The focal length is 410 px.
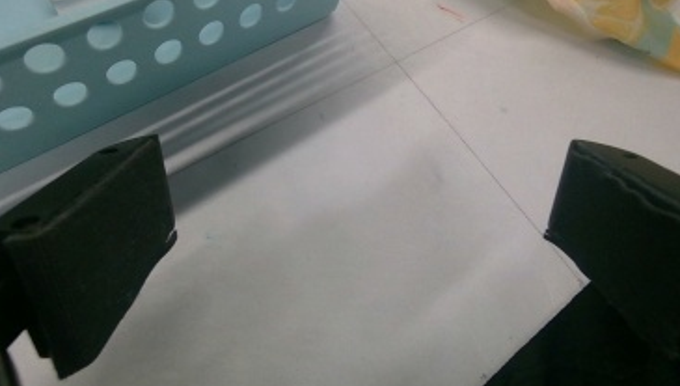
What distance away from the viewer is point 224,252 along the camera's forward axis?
12.5 cm

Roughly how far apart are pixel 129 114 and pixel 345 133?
2.96 inches

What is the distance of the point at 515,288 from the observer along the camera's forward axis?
0.137 metres

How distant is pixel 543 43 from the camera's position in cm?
18.5

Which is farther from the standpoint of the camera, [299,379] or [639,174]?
[299,379]

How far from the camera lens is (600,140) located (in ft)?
0.554

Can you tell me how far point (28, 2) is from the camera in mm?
143

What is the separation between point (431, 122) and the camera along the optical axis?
15.8 centimetres

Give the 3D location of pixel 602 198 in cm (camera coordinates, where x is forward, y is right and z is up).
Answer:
(7.4, 4.8, -0.1)

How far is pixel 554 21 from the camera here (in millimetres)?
193

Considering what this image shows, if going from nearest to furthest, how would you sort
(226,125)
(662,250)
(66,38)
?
(662,250)
(66,38)
(226,125)

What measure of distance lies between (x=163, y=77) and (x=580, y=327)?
0.525 feet

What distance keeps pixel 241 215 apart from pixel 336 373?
5.6 cm

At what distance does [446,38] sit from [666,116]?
105mm

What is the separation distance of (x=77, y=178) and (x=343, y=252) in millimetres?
82

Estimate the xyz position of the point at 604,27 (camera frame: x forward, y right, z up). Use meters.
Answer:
(0.184, 0.120, 0.076)

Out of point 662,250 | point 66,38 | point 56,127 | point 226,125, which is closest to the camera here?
point 662,250

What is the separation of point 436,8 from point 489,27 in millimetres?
25

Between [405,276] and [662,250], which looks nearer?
[662,250]

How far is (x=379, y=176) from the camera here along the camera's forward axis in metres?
0.145

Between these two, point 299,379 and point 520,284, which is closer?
point 299,379

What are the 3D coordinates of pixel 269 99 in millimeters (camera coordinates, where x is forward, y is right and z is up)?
(149, -26, 34)

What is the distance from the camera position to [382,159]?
14.8 centimetres
